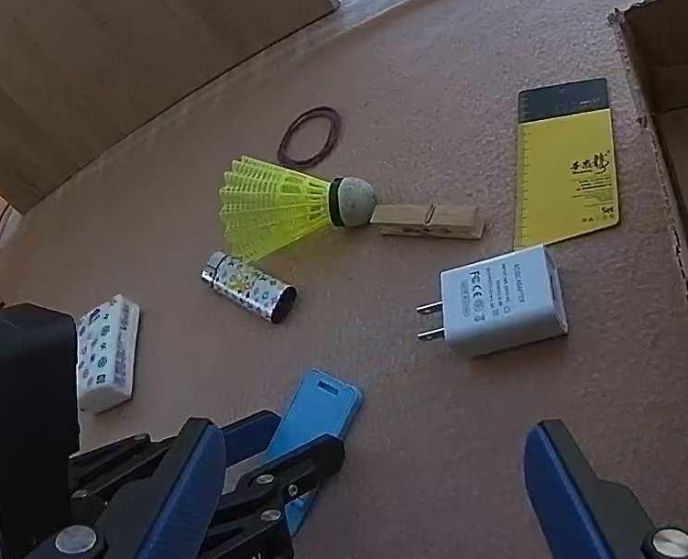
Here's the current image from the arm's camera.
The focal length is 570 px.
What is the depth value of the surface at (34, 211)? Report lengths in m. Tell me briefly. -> Seen from the camera, the surface at (34, 211) lies at a depth of 0.698 m.
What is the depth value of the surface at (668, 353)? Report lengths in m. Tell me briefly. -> Seen from the camera, the surface at (668, 353) lies at a depth of 0.188 m.
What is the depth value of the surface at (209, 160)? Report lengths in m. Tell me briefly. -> Seen from the camera, the surface at (209, 160) lies at a depth of 0.448 m.
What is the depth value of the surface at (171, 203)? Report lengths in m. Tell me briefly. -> Seen from the camera, the surface at (171, 203) lies at a depth of 0.454 m.
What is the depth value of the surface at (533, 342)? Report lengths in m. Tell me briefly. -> Seen from the camera, the surface at (533, 342) lies at a depth of 0.224 m.
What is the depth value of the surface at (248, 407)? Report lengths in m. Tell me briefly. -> Seen from the camera, the surface at (248, 407) lies at a depth of 0.301 m.
